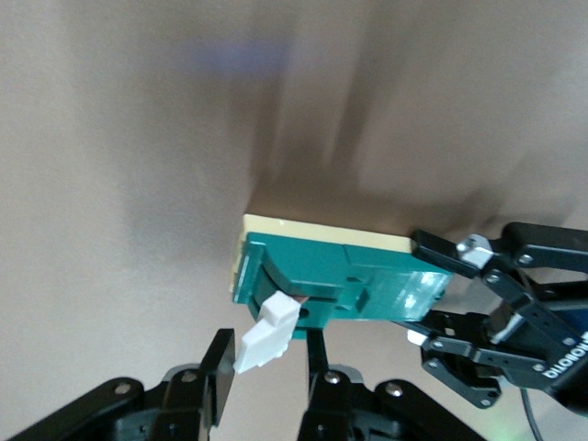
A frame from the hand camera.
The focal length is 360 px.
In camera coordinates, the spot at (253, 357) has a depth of 14.9 cm.
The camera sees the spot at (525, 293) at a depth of 19.0 cm.
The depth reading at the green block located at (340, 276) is 17.0 cm.
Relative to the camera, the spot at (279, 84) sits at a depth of 15.2 cm.
